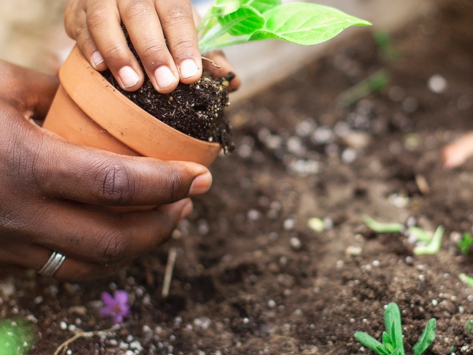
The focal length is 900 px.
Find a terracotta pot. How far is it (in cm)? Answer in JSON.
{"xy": [115, 119], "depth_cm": 45.8}
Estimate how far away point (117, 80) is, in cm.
45.5
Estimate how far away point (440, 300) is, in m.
0.519
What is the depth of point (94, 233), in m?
0.460
